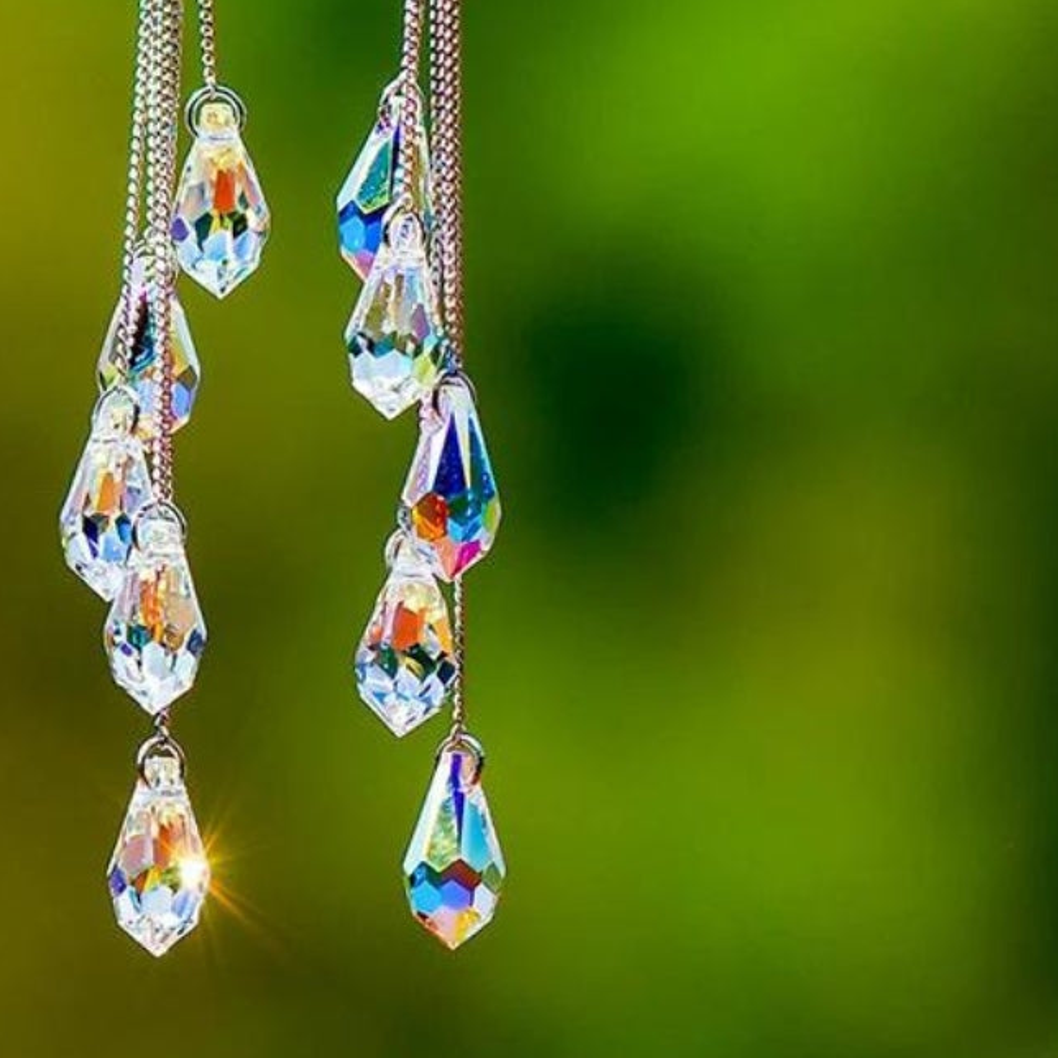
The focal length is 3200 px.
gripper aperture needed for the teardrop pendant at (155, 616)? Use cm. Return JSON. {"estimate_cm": 0.6}
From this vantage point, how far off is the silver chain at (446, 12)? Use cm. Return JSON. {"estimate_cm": 18.8}
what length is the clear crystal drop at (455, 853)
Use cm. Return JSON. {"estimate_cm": 1.3}
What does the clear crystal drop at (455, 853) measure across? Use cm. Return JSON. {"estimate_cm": 0.6}
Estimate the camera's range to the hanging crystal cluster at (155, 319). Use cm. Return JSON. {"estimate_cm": 18.5}
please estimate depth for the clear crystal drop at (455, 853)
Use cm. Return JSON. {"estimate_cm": 19.5}
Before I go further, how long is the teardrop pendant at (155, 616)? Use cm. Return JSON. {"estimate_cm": 1.2}
